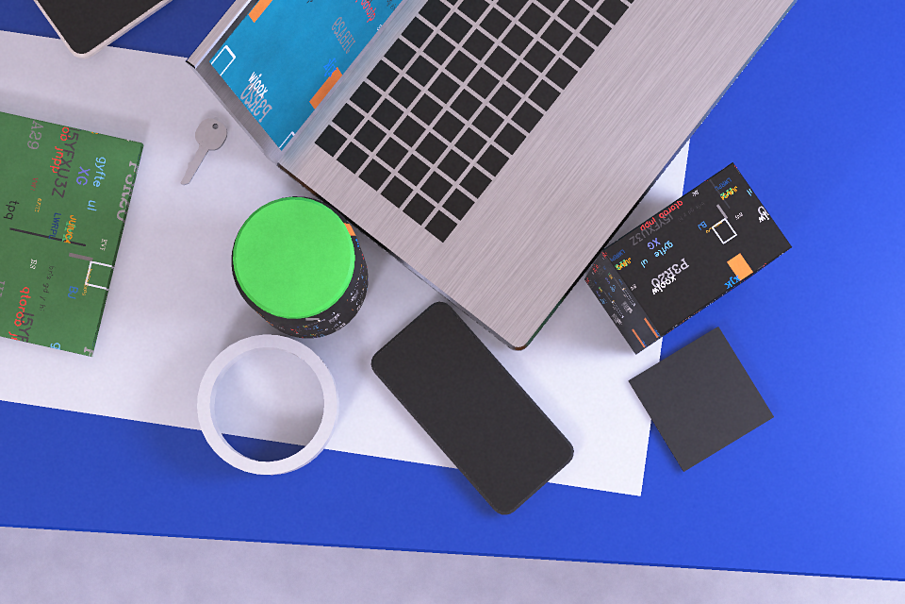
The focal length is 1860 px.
From where the picture was taken, the tile at <700, 398> is about 1.25 m away.
In camera coordinates, the key at <205, 144> has a depth of 1.27 m.
The straight-line distance between the jar at <300, 267> and the tile at <700, 398> is 0.30 m.
The z-distance from the camera to the box at <685, 258> is 1.11 m.
The vector from the key at <205, 144> to the box at <685, 258> has a length of 0.36 m.
The distance from the camera to the jar at <300, 267> comes out to 1.13 m.
